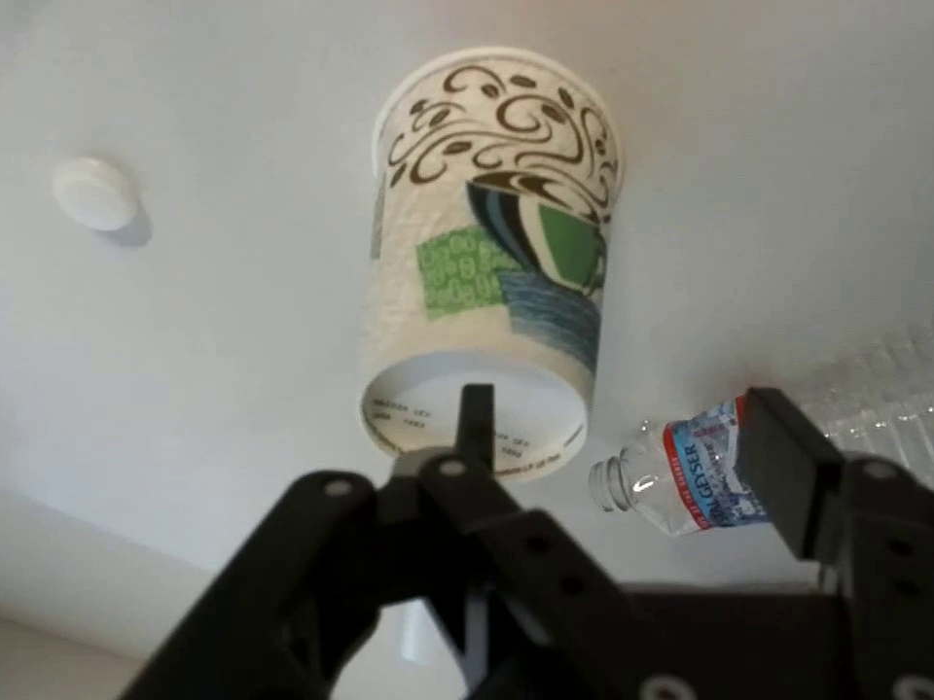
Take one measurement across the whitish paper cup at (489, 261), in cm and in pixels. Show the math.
True span: about 6.5 cm
Opposite edges: (371, 246), (604, 277)
Span in pixels = sqrt((604 - 371)^2 + (277 - 246)^2) = 235 px
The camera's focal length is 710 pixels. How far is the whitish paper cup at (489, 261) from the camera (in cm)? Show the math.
Distance from the camera = focal length * true span / span in pixels = 710 * 6.5 / 235 = 19.6 cm
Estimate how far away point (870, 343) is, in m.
0.311
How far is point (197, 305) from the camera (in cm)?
31.9
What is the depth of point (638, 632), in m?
0.077
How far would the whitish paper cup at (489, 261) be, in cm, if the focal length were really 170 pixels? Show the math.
Distance from the camera = focal length * true span / span in pixels = 170 * 6.5 / 235 = 4.7 cm
